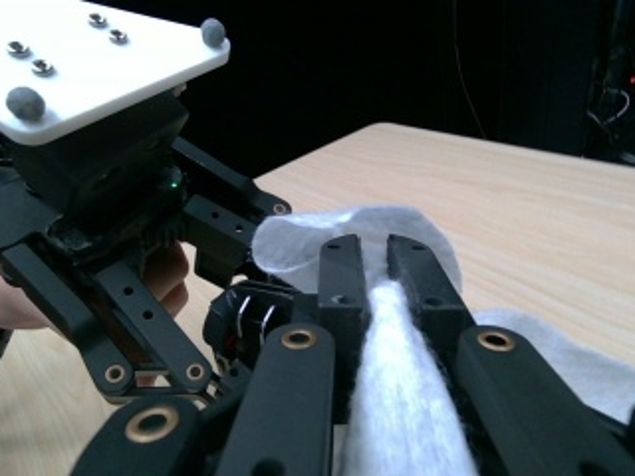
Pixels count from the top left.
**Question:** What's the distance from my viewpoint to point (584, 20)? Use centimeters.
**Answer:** About 135.1 cm

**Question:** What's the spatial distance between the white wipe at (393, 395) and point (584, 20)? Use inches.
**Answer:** About 66.8 in

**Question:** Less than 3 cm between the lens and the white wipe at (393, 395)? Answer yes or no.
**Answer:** No

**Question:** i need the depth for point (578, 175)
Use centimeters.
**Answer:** About 44.6 cm

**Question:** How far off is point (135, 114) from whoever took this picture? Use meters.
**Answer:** About 0.120 m

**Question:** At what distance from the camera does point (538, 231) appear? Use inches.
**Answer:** About 14.9 in

